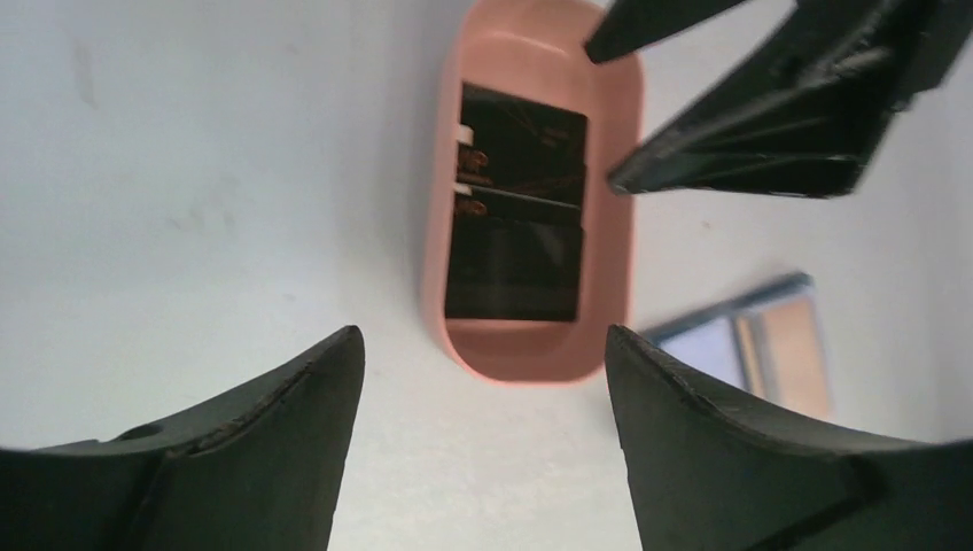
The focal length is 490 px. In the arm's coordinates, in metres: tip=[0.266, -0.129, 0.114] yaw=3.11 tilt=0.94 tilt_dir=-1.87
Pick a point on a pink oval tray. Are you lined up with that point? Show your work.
Pink oval tray: pixel (528, 358)
Going straight down, the gripper lands at: (414, 315)
Offset right in the image ≈ 0.056 m
Offset up in the image ≈ -0.023 m
Image right, in the arm's axes = (cos(yaw), sin(yaw)) = (cos(3.11), sin(3.11)) = (-1.000, 0.032)
Image up, in the arm's axes = (-sin(yaw), cos(yaw)) = (-0.032, -1.000)
Move = offset right · image right + offset up · image up = 0.056 · (-1.000, 0.032) + (-0.023) · (-0.032, -1.000) = (-0.055, 0.025) m
Target = tip + move = (0.266, -0.129) + (-0.055, 0.025) = (0.211, -0.104) m
Distance to move = √((-0.055)² + 0.025²) = 0.060 m
Lined up (within 0.02 m)? 0.060 ≥ 0.02, so no
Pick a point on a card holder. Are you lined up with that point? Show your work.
Card holder: pixel (717, 344)
Going straight down, the gripper lands at: (414, 315)
Offset right in the image ≈ 0.189 m
Offset up in the image ≈ -0.023 m
Image right, in the arm's axes = (cos(yaw), sin(yaw)) = (cos(3.11), sin(3.11)) = (-1.000, 0.032)
Image up, in the arm's axes = (-sin(yaw), cos(yaw)) = (-0.032, -1.000)
Move = offset right · image right + offset up · image up = 0.189 · (-1.000, 0.032) + (-0.023) · (-0.032, -1.000) = (-0.188, 0.029) m
Target = tip + move = (0.266, -0.129) + (-0.188, 0.029) = (0.078, -0.100) m
Distance to move = √((-0.188)² + 0.029²) = 0.190 m
Lined up (within 0.02 m)? 0.190 ≥ 0.02, so no
